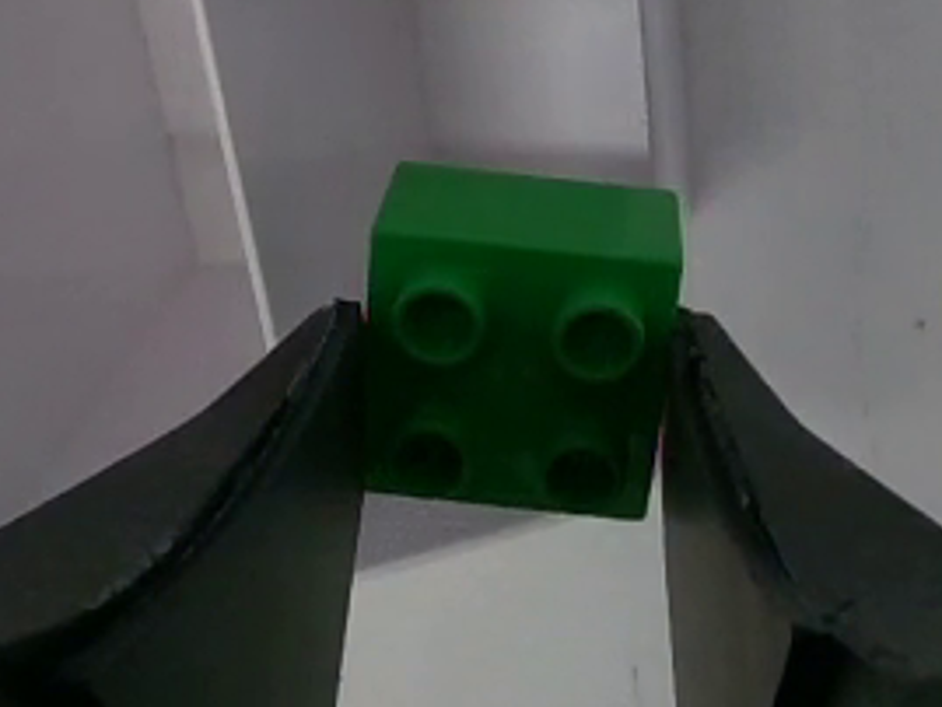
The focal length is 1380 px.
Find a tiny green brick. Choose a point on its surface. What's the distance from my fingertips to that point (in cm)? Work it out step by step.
Where the fingertips would meet: at (514, 332), depth ≈ 14.9 cm
Tiny green brick: at (523, 292), depth ≈ 13.4 cm
Ahead = object depth - fingertip depth = 13.4 - 14.9 = -1.5 cm
Right of the fingertips ≈ 0.1 cm
Down from the fingertips ≈ -0.6 cm
Straight-line distance = √(ahead² + right² + down²) = √((-1.5)² + 0.1² + (-0.6)²) = 1.6 cm
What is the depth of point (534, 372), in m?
0.136
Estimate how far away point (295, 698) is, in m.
0.107
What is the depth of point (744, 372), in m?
0.120
